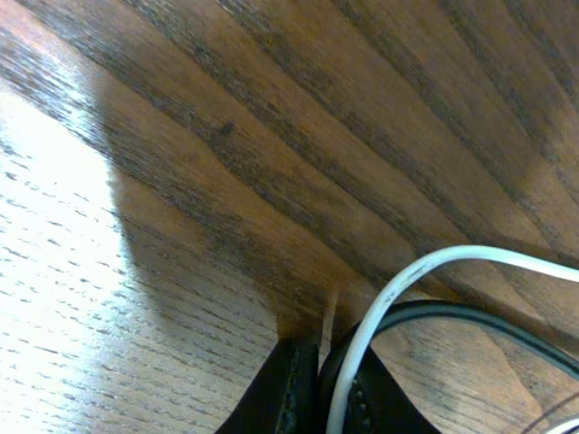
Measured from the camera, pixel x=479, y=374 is 11.1 centimeters away.
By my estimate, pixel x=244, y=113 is 6.7 centimeters from the camera.
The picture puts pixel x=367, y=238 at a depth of 8.3 centimeters.
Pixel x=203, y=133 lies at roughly 6.8 centimeters from the camera.
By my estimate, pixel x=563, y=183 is 8.3 centimeters from the camera.
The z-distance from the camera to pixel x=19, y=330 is 8.3 centimeters.
